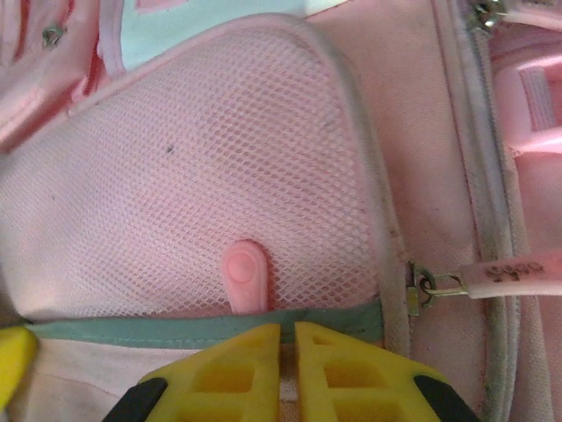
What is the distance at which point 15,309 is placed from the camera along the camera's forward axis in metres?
0.158

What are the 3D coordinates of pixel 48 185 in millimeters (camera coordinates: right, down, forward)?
(-99, -13, 146)

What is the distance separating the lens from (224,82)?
0.108 metres

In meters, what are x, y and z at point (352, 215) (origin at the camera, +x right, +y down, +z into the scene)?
(0.019, 0.000, 0.090)

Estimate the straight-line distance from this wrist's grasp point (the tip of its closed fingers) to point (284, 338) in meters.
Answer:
0.003

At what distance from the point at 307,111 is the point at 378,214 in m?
0.035

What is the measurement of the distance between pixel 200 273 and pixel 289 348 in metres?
0.037

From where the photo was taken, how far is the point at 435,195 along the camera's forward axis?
10.7 centimetres

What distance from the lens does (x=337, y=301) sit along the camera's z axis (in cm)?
9.0

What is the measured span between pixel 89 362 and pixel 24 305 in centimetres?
4.6

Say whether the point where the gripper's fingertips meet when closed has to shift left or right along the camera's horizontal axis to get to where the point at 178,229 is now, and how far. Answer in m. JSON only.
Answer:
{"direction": "left", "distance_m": 0.035}

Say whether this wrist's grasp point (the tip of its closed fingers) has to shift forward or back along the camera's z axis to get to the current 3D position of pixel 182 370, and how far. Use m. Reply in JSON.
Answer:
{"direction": "back", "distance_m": 0.026}

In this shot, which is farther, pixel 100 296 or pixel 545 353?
pixel 100 296

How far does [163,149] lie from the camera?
0.117 m

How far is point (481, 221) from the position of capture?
0.103 metres

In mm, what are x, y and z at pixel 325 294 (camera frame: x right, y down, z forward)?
(12, 21, 91)

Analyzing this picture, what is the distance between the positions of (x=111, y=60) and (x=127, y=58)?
1.0cm

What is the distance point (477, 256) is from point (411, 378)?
0.055 m

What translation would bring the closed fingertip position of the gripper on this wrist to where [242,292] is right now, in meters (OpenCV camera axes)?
(-0.013, -0.012, 0.006)

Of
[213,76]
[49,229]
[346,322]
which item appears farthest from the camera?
[49,229]

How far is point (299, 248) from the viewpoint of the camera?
3.71 inches

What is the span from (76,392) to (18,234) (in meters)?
0.074

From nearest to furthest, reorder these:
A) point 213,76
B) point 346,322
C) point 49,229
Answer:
point 346,322, point 213,76, point 49,229

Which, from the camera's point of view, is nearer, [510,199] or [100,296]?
[510,199]

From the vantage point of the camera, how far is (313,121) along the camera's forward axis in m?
0.097

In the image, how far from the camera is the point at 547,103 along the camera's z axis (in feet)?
0.336
